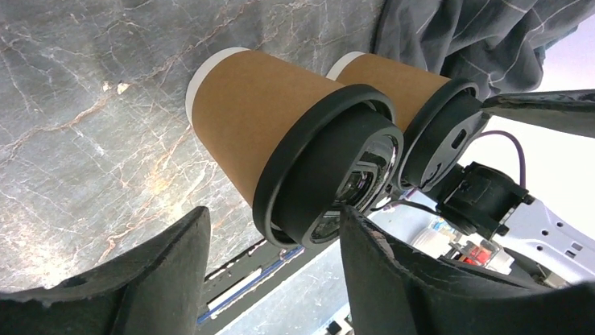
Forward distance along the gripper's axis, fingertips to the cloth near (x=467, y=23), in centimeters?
About 21.7 centimeters.
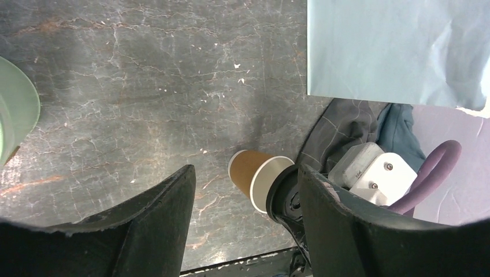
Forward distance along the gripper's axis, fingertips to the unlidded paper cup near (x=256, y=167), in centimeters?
About 11.0 centimeters.
